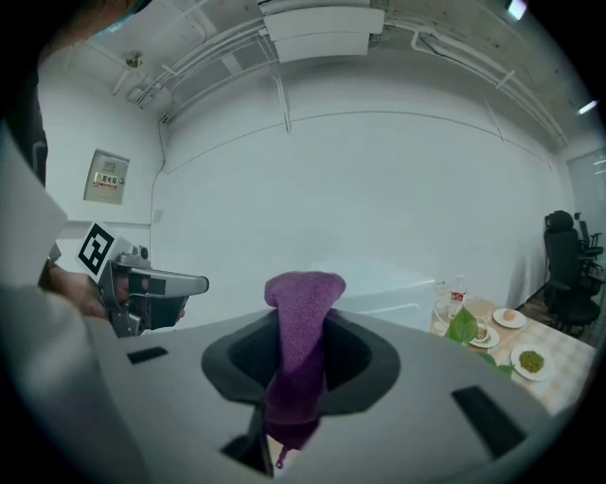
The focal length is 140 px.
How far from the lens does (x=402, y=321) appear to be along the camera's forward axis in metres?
0.239

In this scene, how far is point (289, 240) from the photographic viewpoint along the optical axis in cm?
104.4

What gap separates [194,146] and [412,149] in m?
2.174

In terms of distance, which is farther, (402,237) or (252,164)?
(252,164)

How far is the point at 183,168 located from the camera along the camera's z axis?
127.6cm

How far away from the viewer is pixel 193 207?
1228 millimetres

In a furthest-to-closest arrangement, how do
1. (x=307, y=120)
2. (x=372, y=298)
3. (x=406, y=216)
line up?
(x=307, y=120) > (x=406, y=216) > (x=372, y=298)

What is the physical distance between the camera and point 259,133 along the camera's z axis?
1074mm

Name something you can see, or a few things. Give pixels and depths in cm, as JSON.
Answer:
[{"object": "cloth", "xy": [301, 330], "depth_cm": 7.4}]

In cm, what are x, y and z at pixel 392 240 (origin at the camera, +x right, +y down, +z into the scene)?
(62.5, 0.5, 90.3)

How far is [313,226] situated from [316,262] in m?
0.257

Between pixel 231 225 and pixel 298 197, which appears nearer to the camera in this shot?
pixel 298 197

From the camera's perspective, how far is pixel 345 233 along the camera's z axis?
3.165 ft

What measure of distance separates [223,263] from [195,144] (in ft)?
4.658

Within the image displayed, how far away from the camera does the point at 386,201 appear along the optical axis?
0.906 m

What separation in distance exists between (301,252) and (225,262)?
68.2cm

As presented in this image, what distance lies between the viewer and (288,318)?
0.077 m

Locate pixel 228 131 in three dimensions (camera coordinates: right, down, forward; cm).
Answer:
(-74.6, -108.9, 113.6)
